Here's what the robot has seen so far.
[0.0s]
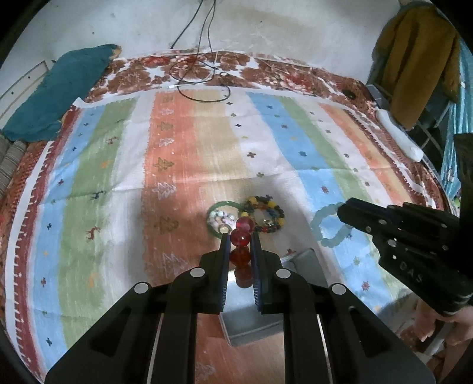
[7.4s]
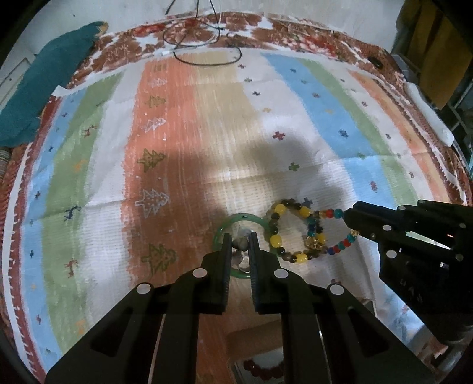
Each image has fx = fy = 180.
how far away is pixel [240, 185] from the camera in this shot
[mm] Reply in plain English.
It's 223 mm away.

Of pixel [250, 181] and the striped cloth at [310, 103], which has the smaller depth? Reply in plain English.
Pixel [250, 181] is in front.

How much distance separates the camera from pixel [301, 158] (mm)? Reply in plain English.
The depth is 249 mm.

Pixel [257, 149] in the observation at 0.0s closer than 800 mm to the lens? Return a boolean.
True

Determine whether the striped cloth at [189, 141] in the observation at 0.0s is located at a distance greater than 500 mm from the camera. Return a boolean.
False

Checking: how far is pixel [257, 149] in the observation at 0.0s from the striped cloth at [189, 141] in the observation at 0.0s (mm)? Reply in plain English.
158 mm

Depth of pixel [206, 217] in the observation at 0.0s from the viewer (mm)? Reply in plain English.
Its depth is about 294 mm.

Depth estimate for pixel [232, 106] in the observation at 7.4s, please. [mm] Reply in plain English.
The camera is 282 mm from pixel [232, 106] in the observation at 7.4s.

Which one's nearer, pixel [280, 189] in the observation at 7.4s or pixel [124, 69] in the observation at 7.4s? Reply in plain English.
Pixel [280, 189] in the observation at 7.4s is nearer the lens.

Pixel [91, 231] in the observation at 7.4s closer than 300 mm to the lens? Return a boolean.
True

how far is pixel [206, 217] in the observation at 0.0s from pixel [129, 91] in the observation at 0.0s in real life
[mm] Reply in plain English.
Approximately 578 mm.

